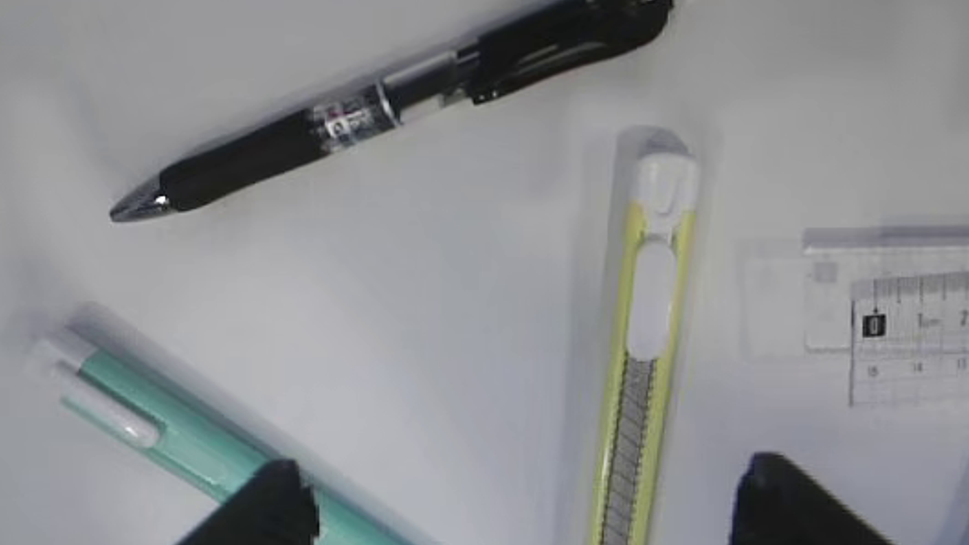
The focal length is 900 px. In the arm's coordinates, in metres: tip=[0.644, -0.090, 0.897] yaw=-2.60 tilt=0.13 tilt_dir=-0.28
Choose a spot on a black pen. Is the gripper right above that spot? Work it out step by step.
Black pen: pixel (413, 83)
Where the gripper would land: (544, 263)
Gap right in the image ≈ -0.030 m
Gap up in the image ≈ 0.043 m
Image right, in the arm's axes = (cos(yaw), sin(yaw)) = (cos(-2.60), sin(-2.60)) = (-0.857, -0.516)
Image up, in the arm's axes = (-sin(yaw), cos(yaw)) = (0.516, -0.857)
Move = gap right × image right + gap up × image up = -0.030 × (-0.857, -0.516) + 0.043 × (0.516, -0.857) = (0.048, -0.021) m
New position = tip + move = (0.644, -0.090) + (0.048, -0.021) = (0.692, -0.111) m
Distance to move = √(0.048² + (-0.021)²) = 0.052 m
Lined up (within 0.02 m)? 0.052 ≥ 0.02, so no
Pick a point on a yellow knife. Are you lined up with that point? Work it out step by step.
Yellow knife: pixel (637, 389)
Where the gripper would land: (544, 263)
Gap right in the image ≈ 0.024 m
Gap up in the image ≈ -0.028 m
Image right, in the arm's axes = (cos(yaw), sin(yaw)) = (cos(-2.60), sin(-2.60)) = (-0.857, -0.516)
Image up, in the arm's axes = (-sin(yaw), cos(yaw)) = (0.516, -0.857)
Move = gap right × image right + gap up × image up = 0.024 × (-0.857, -0.516) + (-0.028) × (0.516, -0.857) = (-0.035, 0.012) m
New position = tip + move = (0.644, -0.090) + (-0.035, 0.012) = (0.609, -0.078) m
Distance to move = √((-0.035)² + 0.012²) = 0.037 m
Lined up (within 0.02 m)? 0.037 ≥ 0.02, so no
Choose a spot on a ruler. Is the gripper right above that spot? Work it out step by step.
Ruler: pixel (931, 314)
Where the gripper would land: (544, 263)
Gap right in the image ≈ 0.085 m
Gap up in the image ≈ -0.004 m
Image right, in the arm's axes = (cos(yaw), sin(yaw)) = (cos(-2.60), sin(-2.60)) = (-0.857, -0.516)
Image up, in the arm's axes = (-sin(yaw), cos(yaw)) = (0.516, -0.857)
Move = gap right × image right + gap up × image up = 0.085 × (-0.857, -0.516) + (-0.004) × (0.516, -0.857) = (-0.075, -0.040) m
New position = tip + move = (0.644, -0.090) + (-0.075, -0.040) = (0.569, -0.130) m
Distance to move = √((-0.075)² + (-0.040)²) = 0.085 m
Lined up (within 0.02 m)? 0.085 ≥ 0.02, so no
